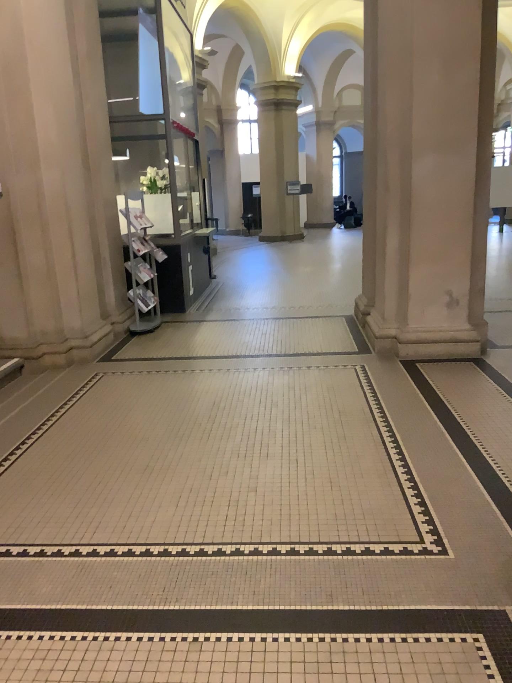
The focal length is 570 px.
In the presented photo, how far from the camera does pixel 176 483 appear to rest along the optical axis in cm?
305

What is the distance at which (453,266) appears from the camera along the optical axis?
16.1 feet

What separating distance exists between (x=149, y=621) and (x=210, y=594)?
0.81 feet

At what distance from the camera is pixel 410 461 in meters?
3.16

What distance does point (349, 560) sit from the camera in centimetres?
236

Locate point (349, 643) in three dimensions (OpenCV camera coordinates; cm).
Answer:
(32, 104, 192)

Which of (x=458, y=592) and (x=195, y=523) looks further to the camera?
(x=195, y=523)

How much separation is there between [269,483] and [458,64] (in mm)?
3658

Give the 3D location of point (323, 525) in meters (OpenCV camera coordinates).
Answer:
(0.31, 0.88, 2.61)

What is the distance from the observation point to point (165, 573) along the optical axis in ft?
7.63

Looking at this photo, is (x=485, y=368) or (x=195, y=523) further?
(x=485, y=368)

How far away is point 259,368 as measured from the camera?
16.2ft

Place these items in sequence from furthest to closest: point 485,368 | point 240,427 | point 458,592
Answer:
point 485,368 → point 240,427 → point 458,592

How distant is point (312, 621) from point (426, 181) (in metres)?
3.89

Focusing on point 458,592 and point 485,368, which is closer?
point 458,592

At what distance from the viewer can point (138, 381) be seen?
471 cm

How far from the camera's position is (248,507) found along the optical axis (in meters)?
2.79

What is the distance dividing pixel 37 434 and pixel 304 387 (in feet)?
6.45

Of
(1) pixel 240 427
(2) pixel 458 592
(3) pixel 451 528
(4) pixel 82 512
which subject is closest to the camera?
(2) pixel 458 592

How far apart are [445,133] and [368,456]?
2939mm

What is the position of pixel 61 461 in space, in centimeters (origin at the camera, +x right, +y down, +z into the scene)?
(-115, 75, 337)

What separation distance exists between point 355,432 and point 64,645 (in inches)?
83.5

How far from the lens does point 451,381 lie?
14.5ft
